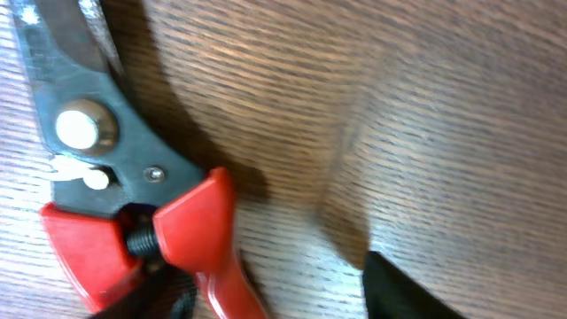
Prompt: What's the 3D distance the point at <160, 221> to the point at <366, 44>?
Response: 70 mm.

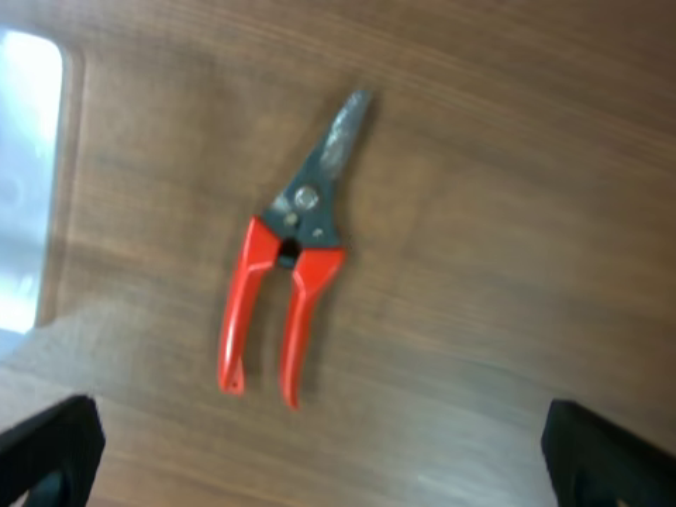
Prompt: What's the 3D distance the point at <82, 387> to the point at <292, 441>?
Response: 126 mm.

